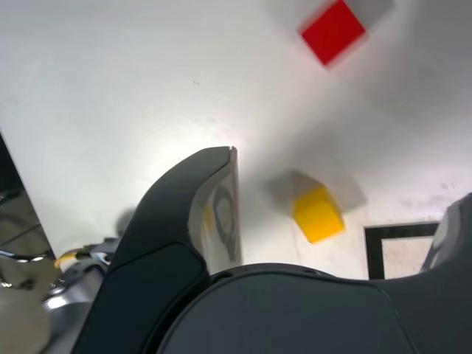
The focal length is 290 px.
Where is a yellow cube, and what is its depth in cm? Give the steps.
Pixel: (317, 215)
Endpoints: (305, 194), (328, 236)
Size in the image = sqrt((328 - 305)^2 + (236 - 194)^2) = 48 px
Physical size ≈ 5.3 cm
Depth = focal length * physical size / size in the image = 290 * 5.3 / 48 = 32.0 cm
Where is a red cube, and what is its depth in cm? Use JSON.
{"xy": [335, 29], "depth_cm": 23.8}
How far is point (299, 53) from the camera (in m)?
0.28
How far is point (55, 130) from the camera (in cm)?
38.3
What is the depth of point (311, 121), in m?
0.30
